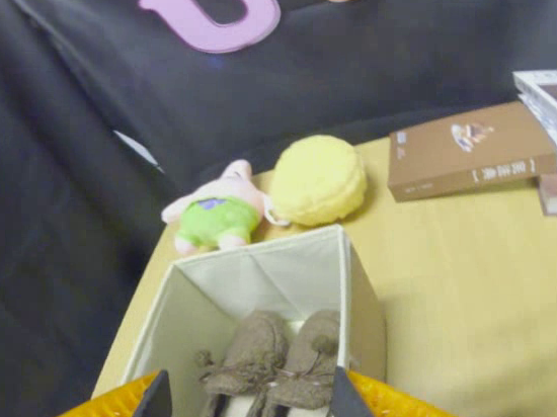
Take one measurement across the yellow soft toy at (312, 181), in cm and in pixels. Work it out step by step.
Real size ≈ 15.2 cm
Edge pixels: (271, 181), (366, 181)
Size in pixels = 366 − 271 = 95 px
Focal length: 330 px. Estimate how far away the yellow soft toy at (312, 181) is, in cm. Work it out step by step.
Distance = focal length × real size / size in pixels = 330 × 15.2 / 95 = 52.8 cm
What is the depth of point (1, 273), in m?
0.507
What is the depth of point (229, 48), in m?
0.672
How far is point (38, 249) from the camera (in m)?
0.592
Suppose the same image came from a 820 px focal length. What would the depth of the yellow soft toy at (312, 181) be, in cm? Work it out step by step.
Distance = focal length × real size / size in pixels = 820 × 15.2 / 95 = 131.2 cm
